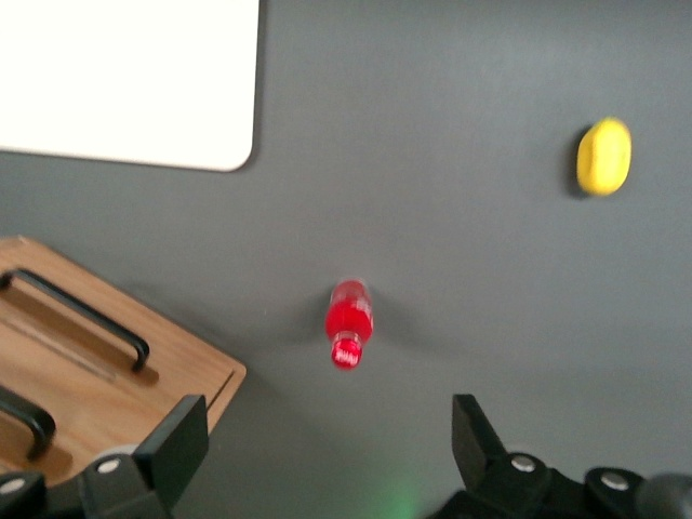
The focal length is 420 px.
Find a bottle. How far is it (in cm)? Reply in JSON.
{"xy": [349, 314], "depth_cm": 41.6}
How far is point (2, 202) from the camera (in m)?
0.525
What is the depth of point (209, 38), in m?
0.488
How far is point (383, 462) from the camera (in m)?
0.596
